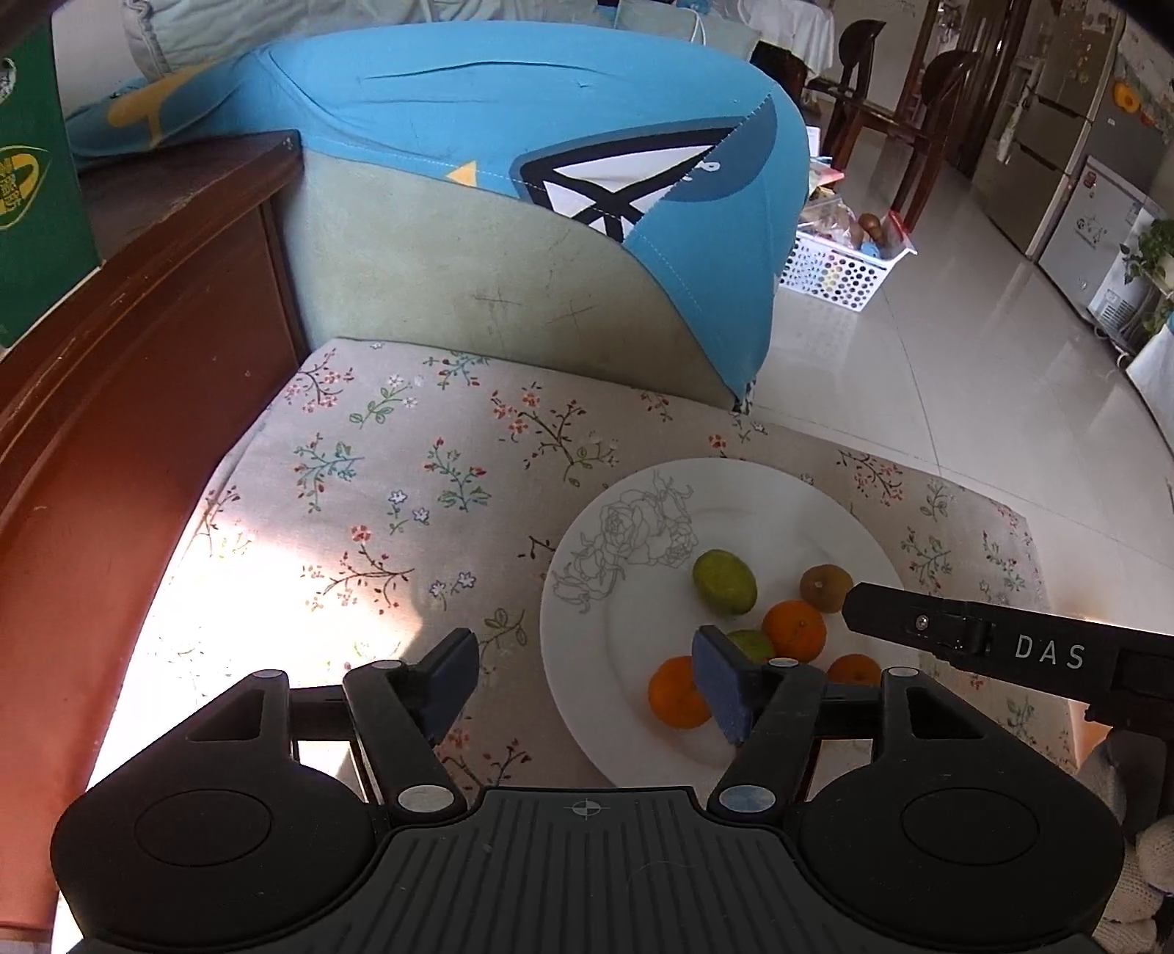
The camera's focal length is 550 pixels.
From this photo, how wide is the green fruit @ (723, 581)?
1.4 in or so.

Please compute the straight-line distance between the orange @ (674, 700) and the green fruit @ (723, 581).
Roughly 2.5 in in a straight line.

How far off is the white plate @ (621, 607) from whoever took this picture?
I'd estimate 10.6 in.

